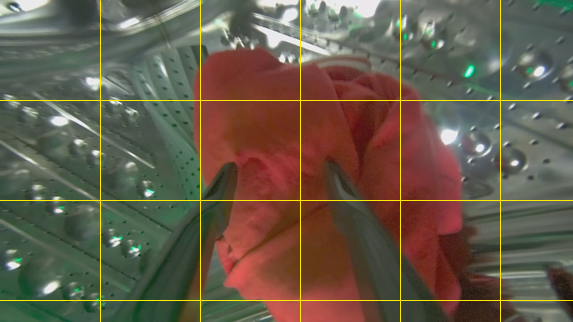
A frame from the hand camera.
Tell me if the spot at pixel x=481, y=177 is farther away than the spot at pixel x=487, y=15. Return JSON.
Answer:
{"answer": true}
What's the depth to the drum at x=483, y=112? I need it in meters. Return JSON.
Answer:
{"answer_m": 0.220}
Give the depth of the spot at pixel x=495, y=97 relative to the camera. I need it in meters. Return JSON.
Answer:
{"answer_m": 0.211}
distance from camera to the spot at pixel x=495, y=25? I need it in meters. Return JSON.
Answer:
{"answer_m": 0.191}
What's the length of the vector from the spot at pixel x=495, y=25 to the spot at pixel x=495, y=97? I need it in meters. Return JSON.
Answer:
{"answer_m": 0.067}
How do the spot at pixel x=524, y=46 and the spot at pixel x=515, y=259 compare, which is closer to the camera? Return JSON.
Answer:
{"answer": "spot at pixel x=524, y=46"}
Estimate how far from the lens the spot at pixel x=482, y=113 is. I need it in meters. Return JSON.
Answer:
{"answer_m": 0.221}
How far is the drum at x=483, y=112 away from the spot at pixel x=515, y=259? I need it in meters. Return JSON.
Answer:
{"answer_m": 0.166}
